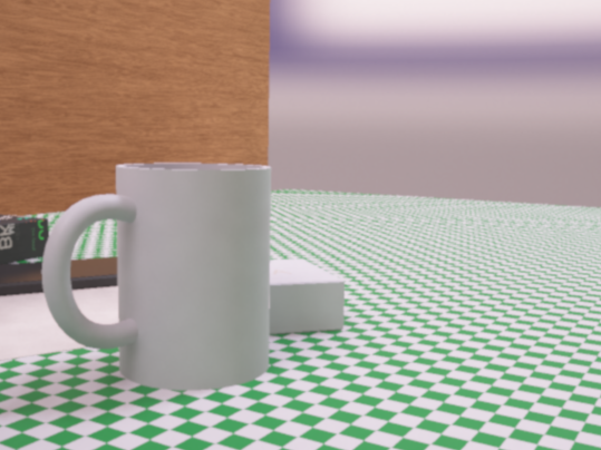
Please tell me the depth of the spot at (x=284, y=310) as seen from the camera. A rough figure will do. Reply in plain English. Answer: Looking through the camera, the spot at (x=284, y=310) is about 366mm away.
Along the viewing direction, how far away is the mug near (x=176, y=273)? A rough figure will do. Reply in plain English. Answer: The depth of the mug near (x=176, y=273) is 279mm.
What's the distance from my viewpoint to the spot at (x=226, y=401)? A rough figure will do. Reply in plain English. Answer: The picture puts the spot at (x=226, y=401) at a depth of 274mm.
